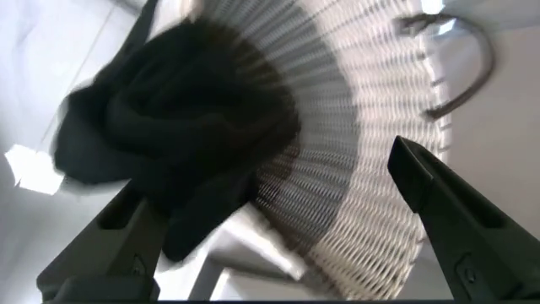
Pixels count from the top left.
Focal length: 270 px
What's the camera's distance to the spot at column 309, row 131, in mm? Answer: about 592mm
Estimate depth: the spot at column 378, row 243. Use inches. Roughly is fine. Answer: about 17in
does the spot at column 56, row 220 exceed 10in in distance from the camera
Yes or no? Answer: yes
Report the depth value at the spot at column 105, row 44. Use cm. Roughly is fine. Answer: about 54cm
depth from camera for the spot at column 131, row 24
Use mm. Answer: about 563mm
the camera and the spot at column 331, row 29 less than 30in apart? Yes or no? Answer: yes
